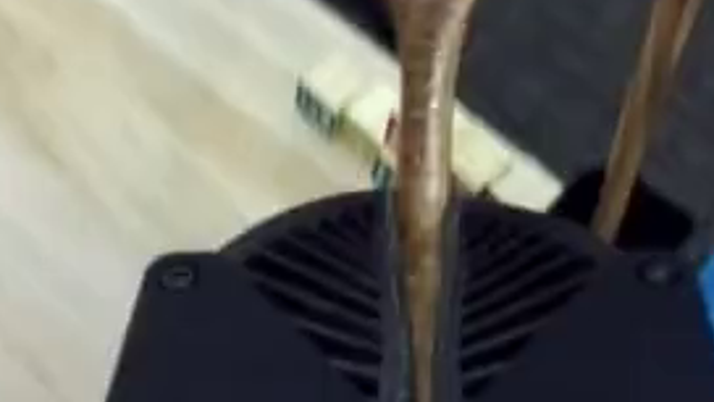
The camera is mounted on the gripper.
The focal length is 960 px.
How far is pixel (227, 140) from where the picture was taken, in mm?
535
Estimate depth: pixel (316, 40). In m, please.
0.572
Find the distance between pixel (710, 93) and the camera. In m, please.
1.704
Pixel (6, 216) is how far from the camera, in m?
0.498
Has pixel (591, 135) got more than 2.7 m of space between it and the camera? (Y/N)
N
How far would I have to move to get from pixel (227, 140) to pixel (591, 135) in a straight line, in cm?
119.0
